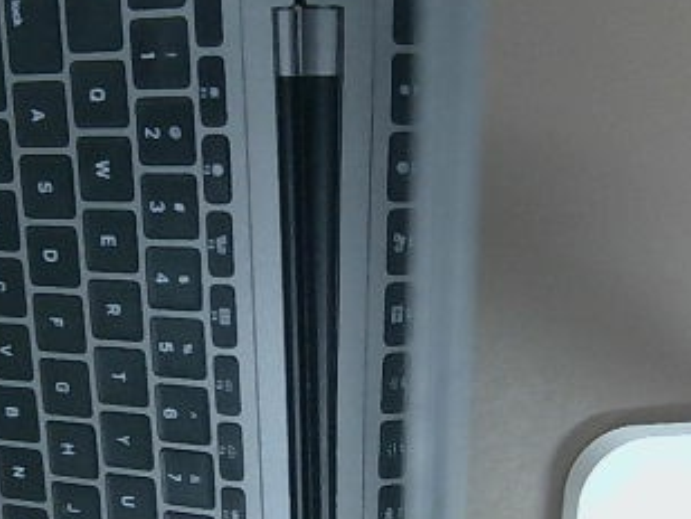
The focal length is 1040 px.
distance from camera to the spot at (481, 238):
16.0 inches
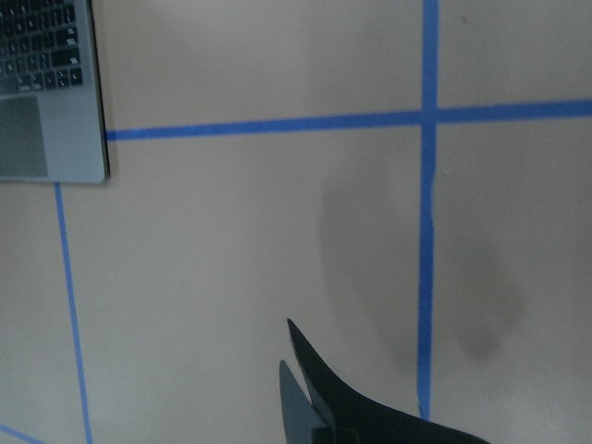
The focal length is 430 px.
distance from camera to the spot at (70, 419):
20.8 inches
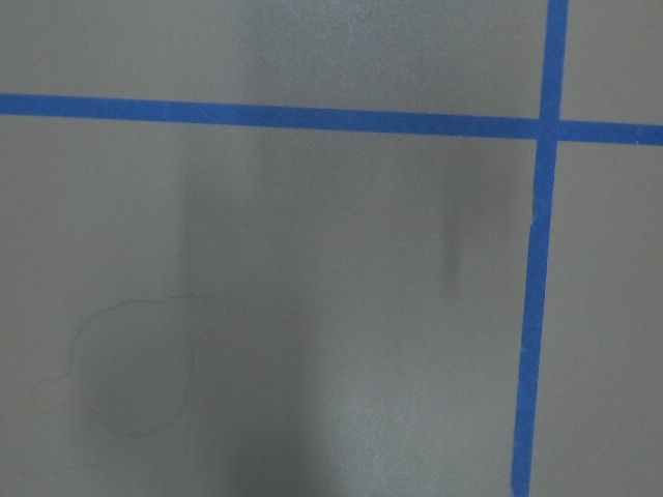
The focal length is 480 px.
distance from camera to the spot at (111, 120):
9.0 inches
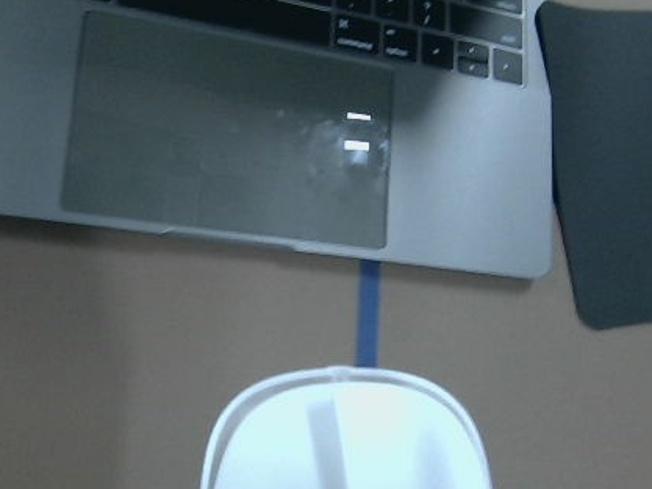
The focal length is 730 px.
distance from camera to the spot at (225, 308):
11.8 inches
